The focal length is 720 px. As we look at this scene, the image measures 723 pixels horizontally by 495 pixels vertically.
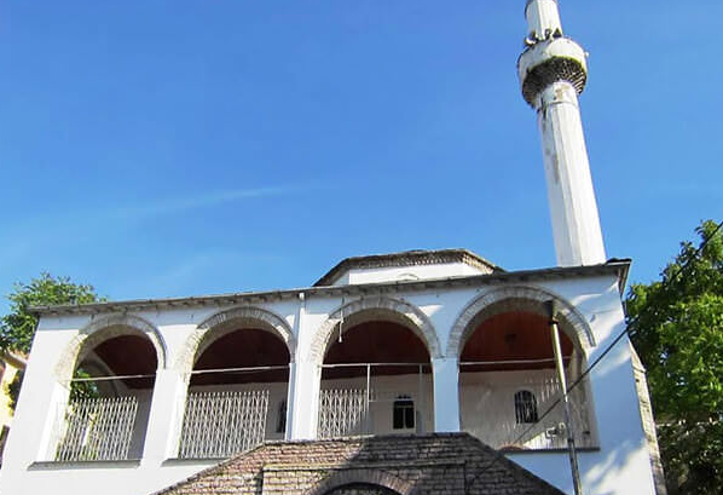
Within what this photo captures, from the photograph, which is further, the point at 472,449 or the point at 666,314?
the point at 666,314

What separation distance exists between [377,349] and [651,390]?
343 inches

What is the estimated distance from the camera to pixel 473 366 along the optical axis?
679 inches

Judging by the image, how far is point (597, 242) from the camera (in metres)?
21.0

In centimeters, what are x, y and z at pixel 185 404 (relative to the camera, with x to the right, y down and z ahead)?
(-377, 337, 1543)

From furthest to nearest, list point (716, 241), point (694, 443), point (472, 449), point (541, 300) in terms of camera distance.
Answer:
1. point (716, 241)
2. point (694, 443)
3. point (541, 300)
4. point (472, 449)

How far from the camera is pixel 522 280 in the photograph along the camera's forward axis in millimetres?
14269

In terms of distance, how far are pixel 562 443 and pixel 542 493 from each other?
4579 mm

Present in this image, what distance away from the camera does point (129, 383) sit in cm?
1907

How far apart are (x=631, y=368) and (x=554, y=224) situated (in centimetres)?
930

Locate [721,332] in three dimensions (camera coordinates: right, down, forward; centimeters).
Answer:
(951, 225, 1947)

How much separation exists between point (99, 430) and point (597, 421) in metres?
9.77

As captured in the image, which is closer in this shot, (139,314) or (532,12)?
(139,314)

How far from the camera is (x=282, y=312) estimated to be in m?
15.0

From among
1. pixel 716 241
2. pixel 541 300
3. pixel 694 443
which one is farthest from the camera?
pixel 716 241

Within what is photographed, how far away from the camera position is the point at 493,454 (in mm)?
11121

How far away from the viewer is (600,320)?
539 inches

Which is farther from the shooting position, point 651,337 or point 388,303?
point 651,337

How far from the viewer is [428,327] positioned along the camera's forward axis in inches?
563

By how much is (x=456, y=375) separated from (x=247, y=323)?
15.2ft

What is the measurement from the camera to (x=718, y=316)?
1990 centimetres

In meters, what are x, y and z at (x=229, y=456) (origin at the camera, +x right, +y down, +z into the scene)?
(-2.54, 4.01, 13.84)

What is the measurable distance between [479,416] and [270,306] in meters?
5.64
